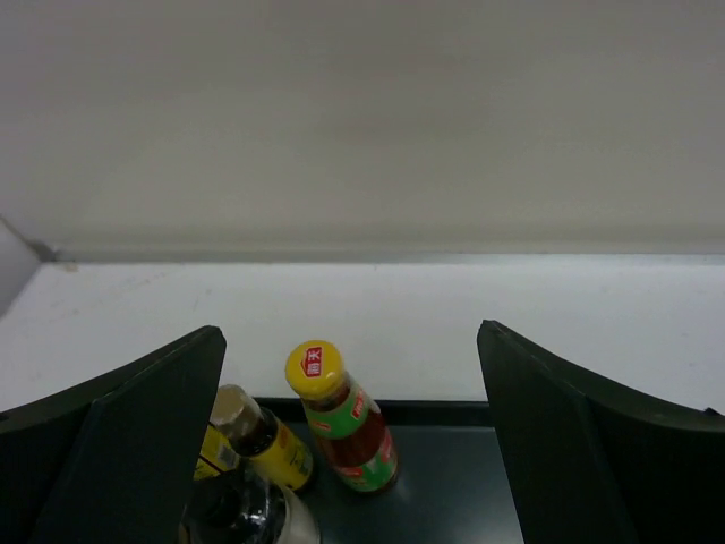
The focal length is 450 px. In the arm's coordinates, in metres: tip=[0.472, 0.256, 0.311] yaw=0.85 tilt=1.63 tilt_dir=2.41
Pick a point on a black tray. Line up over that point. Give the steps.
Black tray: at (449, 498)
Spot straight below the gripper: (428, 538)
Error right in the picture: about 0.020 m
Error up in the picture: about 0.028 m
Picture right, in the arm's axes = (cos(yaw), sin(yaw)) = (cos(0.85), sin(0.85)) = (0.660, 0.751)
Picture up, in the arm's axes = (-sin(yaw), cos(yaw)) = (-0.751, 0.660)
Move = error right * picture right + error up * picture up = 0.020 * (0.660, 0.751) + 0.028 * (-0.751, 0.660) = (-0.008, 0.034) m
Goal = tip + move = (0.472, 0.256) + (-0.008, 0.034) = (0.464, 0.290) m
Distance to move = sqrt((-0.008)^2 + 0.034^2) = 0.035 m
Lined up already (within 0.02 m)? 0.035 >= 0.02, so no
